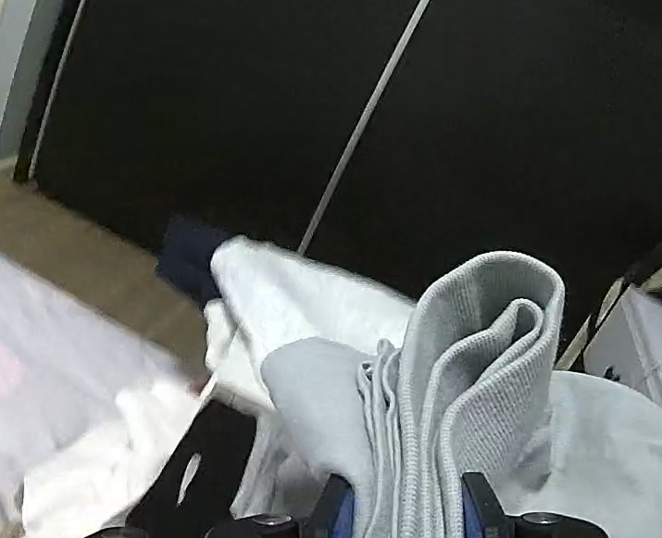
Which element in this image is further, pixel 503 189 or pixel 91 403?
pixel 503 189

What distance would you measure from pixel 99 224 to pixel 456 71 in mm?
990

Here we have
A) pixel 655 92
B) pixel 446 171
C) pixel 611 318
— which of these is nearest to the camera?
pixel 611 318

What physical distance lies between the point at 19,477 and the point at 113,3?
1.411m

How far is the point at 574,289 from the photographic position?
4.857 feet

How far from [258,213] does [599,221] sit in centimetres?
78.3

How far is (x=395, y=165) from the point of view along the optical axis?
1.514m

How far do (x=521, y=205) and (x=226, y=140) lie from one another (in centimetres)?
69.4

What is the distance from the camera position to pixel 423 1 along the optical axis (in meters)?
1.386

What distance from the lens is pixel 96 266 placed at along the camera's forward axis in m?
1.624

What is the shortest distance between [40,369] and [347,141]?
1.082m

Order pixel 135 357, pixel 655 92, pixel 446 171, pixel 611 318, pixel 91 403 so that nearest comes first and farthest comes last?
pixel 91 403 < pixel 135 357 < pixel 611 318 < pixel 655 92 < pixel 446 171

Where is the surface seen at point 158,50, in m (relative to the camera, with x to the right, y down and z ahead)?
(-0.420, -0.525, 1.571)

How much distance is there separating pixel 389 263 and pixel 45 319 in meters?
1.064

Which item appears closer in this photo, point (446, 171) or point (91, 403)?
point (91, 403)

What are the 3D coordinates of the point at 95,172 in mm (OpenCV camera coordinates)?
(-614, -255, 1717)

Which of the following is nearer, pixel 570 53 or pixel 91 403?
pixel 91 403

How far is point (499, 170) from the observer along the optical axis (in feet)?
4.765

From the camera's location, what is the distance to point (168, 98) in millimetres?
1602

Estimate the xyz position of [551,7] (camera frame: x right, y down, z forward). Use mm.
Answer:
(443, -552, 1316)

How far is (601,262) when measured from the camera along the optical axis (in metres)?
1.450

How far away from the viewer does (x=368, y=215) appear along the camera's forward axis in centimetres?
156.6

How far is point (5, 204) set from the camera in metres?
1.689
